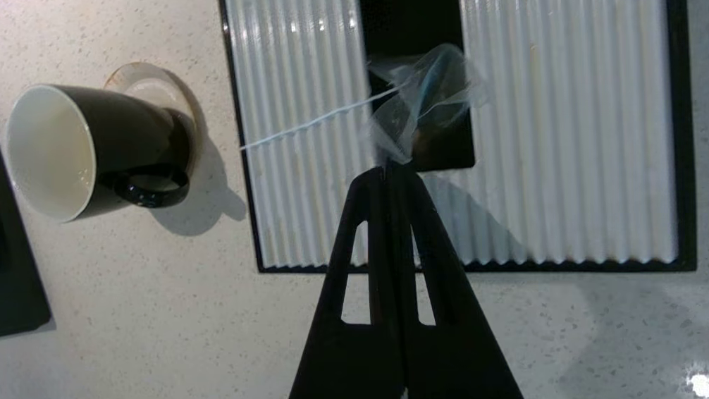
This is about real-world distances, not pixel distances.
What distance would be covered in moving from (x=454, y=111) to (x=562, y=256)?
0.050m

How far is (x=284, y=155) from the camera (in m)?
0.154

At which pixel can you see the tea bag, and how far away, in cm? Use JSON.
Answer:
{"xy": [424, 101], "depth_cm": 13.1}

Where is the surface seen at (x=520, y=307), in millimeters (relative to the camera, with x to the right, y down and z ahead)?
(101, 65, 279)

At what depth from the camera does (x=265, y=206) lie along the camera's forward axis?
6.32 inches

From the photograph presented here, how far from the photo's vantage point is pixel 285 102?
5.95 inches

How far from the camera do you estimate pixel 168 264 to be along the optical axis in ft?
1.314

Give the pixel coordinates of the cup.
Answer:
(82, 149)

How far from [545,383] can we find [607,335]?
4.9cm

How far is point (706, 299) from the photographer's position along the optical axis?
23.9 cm

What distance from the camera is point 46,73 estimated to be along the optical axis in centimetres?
42.6

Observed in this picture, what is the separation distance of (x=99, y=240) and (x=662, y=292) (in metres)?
0.450

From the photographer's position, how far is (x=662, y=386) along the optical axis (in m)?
0.254

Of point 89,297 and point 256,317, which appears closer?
point 256,317

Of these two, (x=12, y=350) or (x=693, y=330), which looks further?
(x=12, y=350)

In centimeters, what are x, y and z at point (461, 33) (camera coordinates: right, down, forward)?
(3.0, -4.6, 12.6)

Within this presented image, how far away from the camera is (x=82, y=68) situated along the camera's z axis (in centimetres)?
40.6

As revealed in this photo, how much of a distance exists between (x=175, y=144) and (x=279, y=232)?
22.6 cm

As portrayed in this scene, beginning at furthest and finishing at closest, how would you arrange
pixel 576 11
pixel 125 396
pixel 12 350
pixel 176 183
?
1. pixel 12 350
2. pixel 125 396
3. pixel 176 183
4. pixel 576 11
